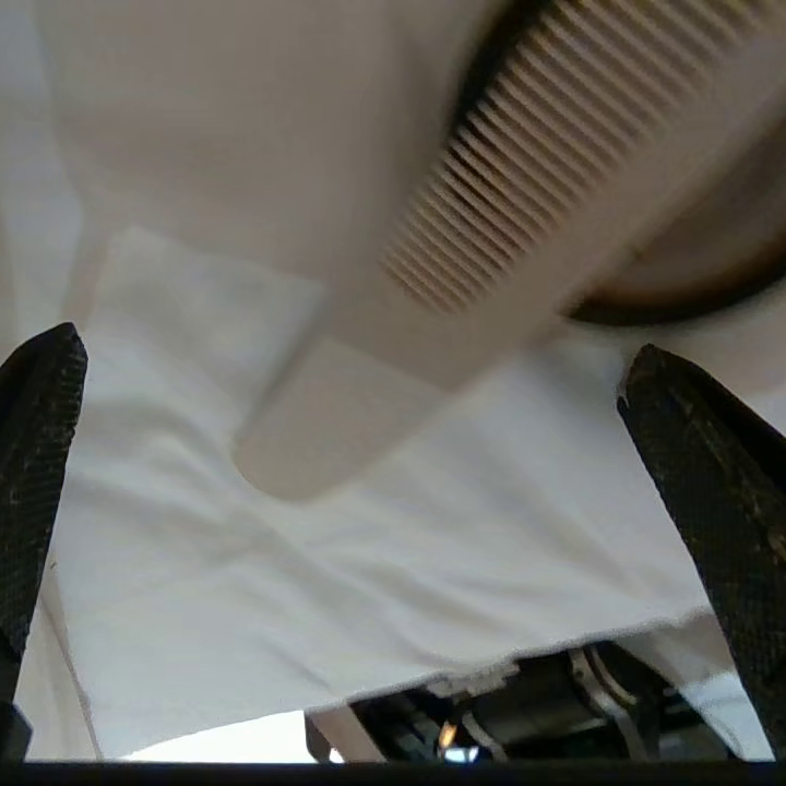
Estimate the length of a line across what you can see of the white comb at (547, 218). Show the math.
Physical span ≈ 3.0 cm
Edge pixels: (461, 126), (602, 277)
Span in pixels = √((602 - 461)² + (277 - 126)²) = 207 px
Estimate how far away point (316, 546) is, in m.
0.189
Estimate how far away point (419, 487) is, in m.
0.166
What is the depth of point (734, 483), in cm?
8.8
